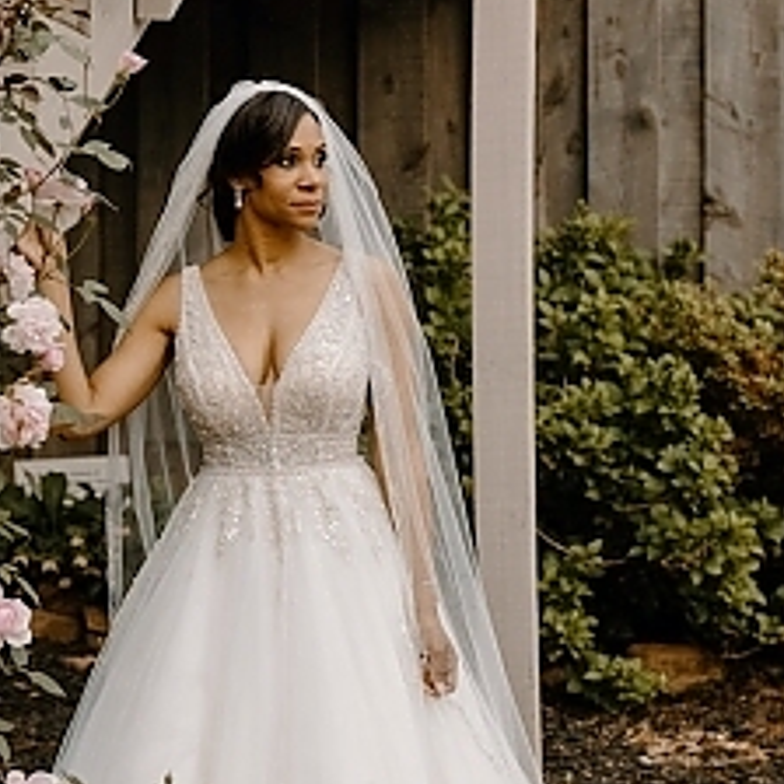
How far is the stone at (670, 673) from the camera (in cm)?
684.0
